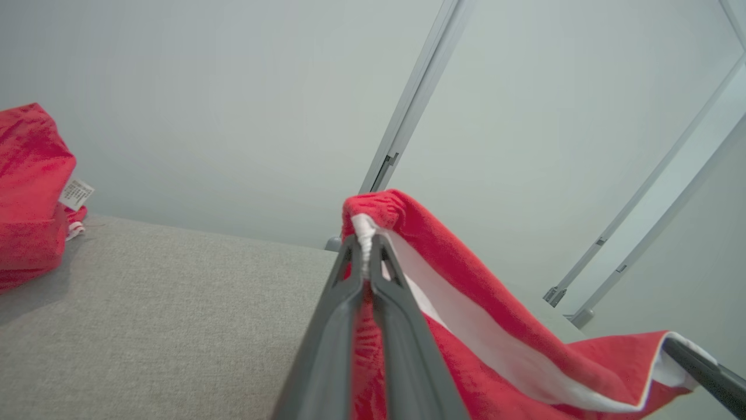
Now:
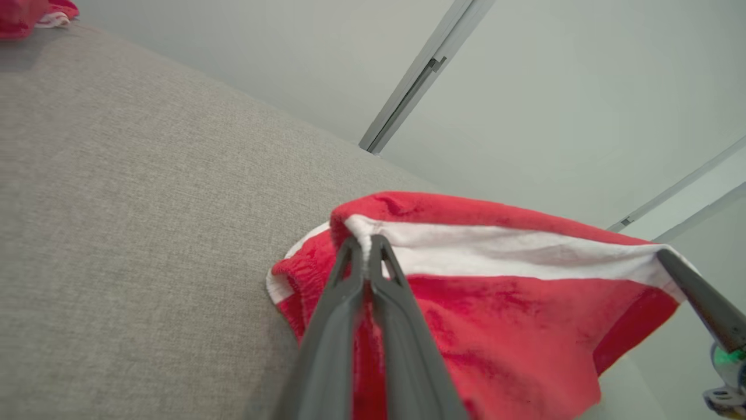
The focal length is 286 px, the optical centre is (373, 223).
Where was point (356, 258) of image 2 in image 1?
on the gripper
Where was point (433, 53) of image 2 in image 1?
[388, 150]
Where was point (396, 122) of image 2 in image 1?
hidden
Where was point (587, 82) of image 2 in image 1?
[522, 142]
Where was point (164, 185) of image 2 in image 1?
[192, 371]
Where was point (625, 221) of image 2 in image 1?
[599, 242]
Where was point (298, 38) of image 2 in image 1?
[270, 166]
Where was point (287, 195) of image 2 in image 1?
[290, 341]
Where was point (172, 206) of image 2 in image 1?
[203, 390]
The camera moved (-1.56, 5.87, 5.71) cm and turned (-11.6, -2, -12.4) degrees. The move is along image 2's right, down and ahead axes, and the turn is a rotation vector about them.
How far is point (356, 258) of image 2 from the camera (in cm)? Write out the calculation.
In image 1: it moves with the camera, so can't triangulate
Depth by eye ≈ 9.1 cm
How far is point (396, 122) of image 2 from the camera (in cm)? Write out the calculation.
In image 1: hidden, so can't triangulate
Depth by eye ≈ 68.3 cm
